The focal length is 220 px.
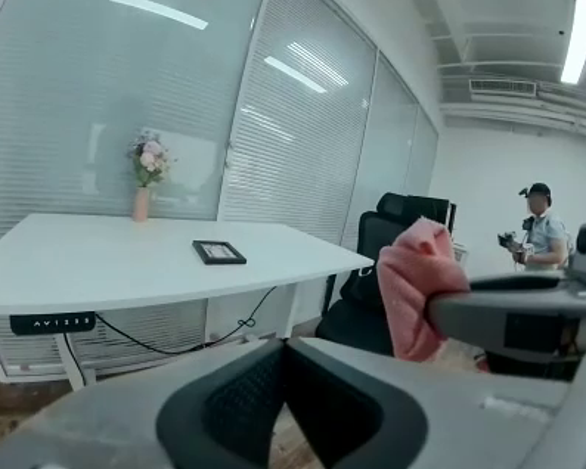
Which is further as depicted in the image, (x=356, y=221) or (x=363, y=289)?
(x=356, y=221)

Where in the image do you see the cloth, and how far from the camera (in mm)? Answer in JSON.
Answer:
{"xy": [418, 283], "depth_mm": 132}

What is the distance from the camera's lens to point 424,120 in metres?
2.42

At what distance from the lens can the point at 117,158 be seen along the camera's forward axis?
668 millimetres

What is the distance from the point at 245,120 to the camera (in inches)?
37.89

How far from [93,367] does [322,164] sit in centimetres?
176.0

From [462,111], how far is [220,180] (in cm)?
367.2

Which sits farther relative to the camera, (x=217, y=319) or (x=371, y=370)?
(x=217, y=319)

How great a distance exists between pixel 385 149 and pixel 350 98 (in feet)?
2.25

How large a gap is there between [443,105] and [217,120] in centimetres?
349.5

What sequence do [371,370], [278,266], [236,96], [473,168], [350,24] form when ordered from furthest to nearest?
[473,168] > [350,24] > [236,96] > [278,266] > [371,370]

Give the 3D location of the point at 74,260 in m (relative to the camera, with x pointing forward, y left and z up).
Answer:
(0.344, 0.454, -0.062)

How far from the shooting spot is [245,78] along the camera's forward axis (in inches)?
34.88

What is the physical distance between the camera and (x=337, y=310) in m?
1.25

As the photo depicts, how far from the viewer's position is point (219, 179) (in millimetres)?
980

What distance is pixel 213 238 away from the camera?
0.74 metres

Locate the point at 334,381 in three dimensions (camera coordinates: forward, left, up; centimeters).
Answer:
(7.5, -1.6, -5.4)

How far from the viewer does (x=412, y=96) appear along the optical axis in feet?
6.79
